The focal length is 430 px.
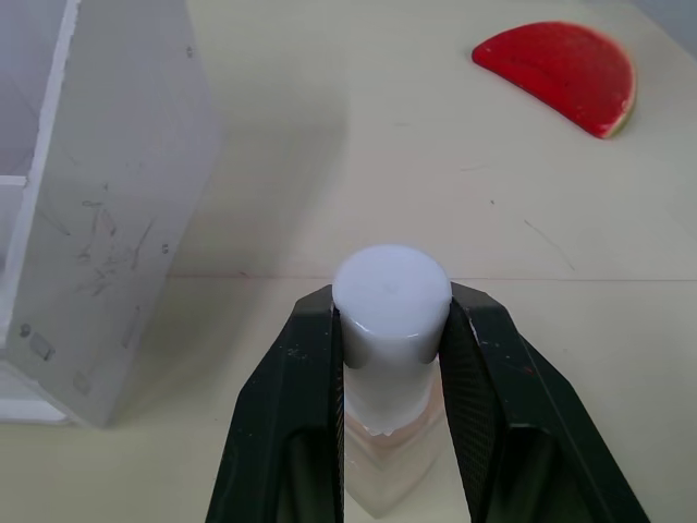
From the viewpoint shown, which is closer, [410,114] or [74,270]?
[74,270]

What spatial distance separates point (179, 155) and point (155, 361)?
0.102 metres

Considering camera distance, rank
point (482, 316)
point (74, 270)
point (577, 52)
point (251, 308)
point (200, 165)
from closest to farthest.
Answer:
point (482, 316)
point (74, 270)
point (251, 308)
point (200, 165)
point (577, 52)

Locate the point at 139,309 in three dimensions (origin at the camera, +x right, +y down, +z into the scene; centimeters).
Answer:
(-9.1, 2.4, 18.7)

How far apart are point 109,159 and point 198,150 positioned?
0.290 ft

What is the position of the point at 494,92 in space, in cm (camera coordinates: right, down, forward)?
(11.1, -12.4, 32.8)

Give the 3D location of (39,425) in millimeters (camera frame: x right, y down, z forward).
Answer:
(-121, 66, 166)

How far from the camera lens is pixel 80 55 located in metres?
0.138

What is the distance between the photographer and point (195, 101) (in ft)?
0.768

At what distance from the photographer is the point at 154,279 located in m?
0.198

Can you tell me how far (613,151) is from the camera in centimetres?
28.0

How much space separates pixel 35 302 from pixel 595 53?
352 mm

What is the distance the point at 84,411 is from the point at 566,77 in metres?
0.343

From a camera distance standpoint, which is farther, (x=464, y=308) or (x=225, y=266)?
(x=225, y=266)

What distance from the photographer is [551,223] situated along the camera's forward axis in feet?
0.778

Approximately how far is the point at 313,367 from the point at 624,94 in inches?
12.60

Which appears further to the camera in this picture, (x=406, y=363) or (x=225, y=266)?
(x=225, y=266)

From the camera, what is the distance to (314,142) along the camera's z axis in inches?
11.22

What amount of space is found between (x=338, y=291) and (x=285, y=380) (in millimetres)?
25

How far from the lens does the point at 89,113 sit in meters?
0.144

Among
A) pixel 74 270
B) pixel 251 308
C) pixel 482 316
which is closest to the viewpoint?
pixel 482 316

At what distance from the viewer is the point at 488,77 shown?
1.121ft

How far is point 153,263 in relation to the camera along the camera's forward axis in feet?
0.644
